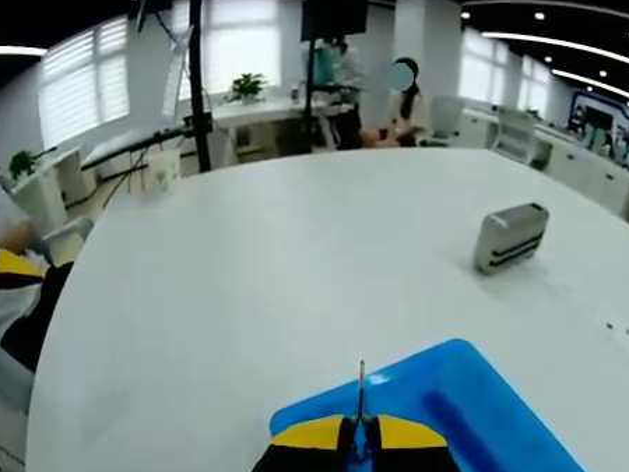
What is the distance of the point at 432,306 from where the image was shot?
0.819 ft

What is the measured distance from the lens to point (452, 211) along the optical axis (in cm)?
42.7

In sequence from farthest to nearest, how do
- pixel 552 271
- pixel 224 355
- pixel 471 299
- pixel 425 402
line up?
pixel 552 271
pixel 471 299
pixel 224 355
pixel 425 402

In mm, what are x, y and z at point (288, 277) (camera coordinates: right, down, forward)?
(-26, 41, 296)

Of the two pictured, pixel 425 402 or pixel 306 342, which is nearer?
pixel 425 402

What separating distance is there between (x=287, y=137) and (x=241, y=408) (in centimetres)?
260.0

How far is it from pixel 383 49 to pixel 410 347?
498.6 centimetres

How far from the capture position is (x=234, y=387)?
0.614ft

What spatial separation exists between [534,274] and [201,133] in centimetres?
84.5

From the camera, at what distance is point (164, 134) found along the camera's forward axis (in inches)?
22.98

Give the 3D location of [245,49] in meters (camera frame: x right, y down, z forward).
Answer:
(-1.076, -2.692, 3.569)

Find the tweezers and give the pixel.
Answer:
(361, 393)

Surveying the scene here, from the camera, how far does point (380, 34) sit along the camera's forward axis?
3.865 metres

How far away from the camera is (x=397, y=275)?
0.293 meters

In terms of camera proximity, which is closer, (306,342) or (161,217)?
(306,342)

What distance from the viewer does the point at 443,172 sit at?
61.0cm

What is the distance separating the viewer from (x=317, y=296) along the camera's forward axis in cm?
27.0

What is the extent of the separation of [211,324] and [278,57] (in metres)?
4.477

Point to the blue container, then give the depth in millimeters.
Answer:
(494,462), 113 millimeters
